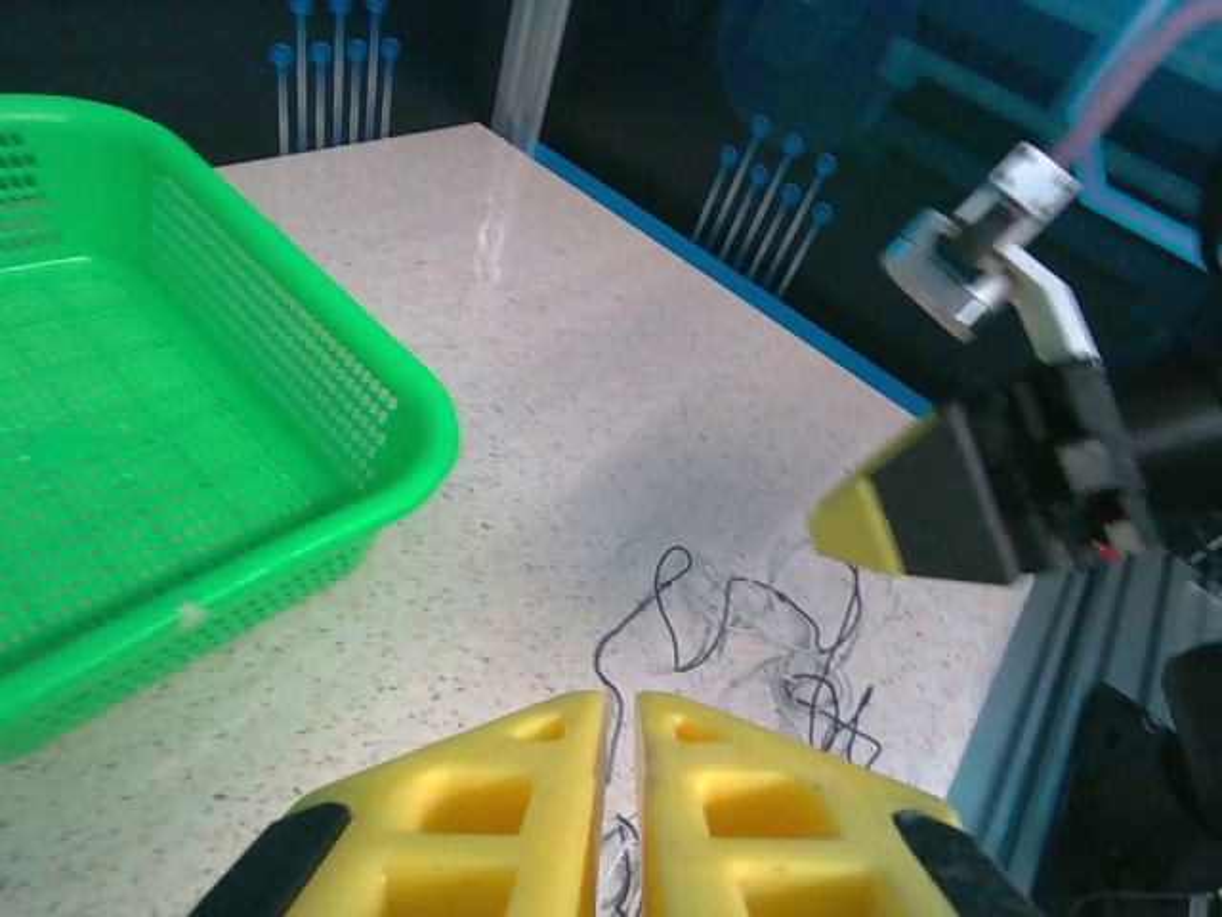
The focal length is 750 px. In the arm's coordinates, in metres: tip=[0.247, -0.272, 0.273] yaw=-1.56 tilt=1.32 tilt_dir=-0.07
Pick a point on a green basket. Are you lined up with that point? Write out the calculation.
Green basket: at (218, 430)
Where the gripper would land, going straight down: below the image
Offset right in the image ~ -0.167 m
Offset up in the image ~ 0.275 m
Image right, in the arm's axes = (cos(yaw), sin(yaw)) = (cos(-1.56), sin(-1.56)) = (0.011, -1.000)
Image up, in the arm's axes = (-sin(yaw), cos(yaw)) = (1.000, 0.011)
Move = offset right * image right + offset up * image up = -0.167 * (0.011, -1.000) + 0.275 * (1.000, 0.011) = (0.273, 0.170) m
Target = tip + move = (0.247, -0.272) + (0.273, 0.170) = (0.520, -0.102) m
Length of the move = sqrt(0.273**2 + 0.170**2) = 0.322 m
Lined up (within 0.02 m)? 0.322 >= 0.02, so no
